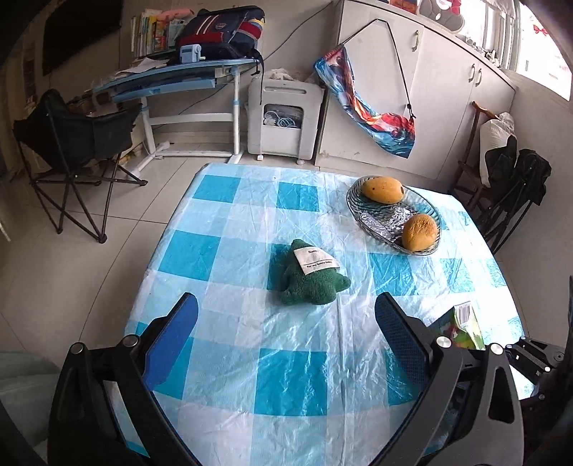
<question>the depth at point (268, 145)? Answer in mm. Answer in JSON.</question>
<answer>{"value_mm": 1100}</answer>
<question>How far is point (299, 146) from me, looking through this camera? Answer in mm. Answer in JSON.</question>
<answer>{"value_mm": 1095}</answer>
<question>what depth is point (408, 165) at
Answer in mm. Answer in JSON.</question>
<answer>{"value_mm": 1102}</answer>
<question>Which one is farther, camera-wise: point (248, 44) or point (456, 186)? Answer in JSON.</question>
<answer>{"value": "point (456, 186)"}</answer>
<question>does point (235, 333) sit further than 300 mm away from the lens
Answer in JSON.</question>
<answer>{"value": false}</answer>
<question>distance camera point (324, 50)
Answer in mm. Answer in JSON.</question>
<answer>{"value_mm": 866}</answer>
